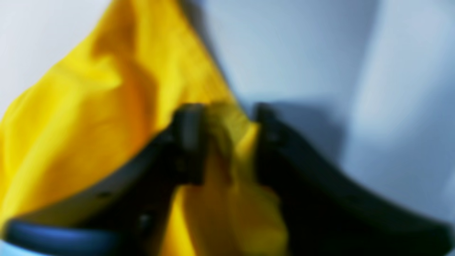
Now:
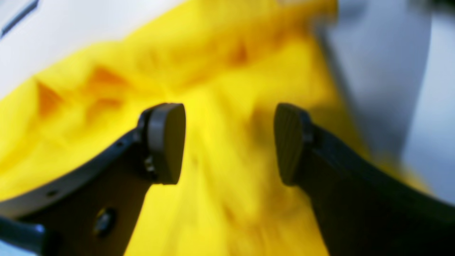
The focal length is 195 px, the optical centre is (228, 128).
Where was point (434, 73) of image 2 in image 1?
[409, 40]
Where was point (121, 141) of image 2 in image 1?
on the gripper
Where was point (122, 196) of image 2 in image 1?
on the gripper
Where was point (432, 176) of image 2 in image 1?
[398, 162]
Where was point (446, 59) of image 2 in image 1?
[423, 22]
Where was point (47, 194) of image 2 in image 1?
on the gripper
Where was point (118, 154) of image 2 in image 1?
on the gripper
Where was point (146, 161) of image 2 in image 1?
on the gripper
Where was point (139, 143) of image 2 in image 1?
on the gripper
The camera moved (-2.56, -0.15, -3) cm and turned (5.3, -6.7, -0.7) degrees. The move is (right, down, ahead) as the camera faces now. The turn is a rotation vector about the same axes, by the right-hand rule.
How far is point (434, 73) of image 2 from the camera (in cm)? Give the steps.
Same point in image 1: (409, 40)
Lens distortion: too large to triangulate
Depth ≈ 12.7 cm
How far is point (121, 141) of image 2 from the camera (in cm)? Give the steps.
Same point in image 1: it moves with the camera, so can't triangulate
Depth ≈ 8.1 cm
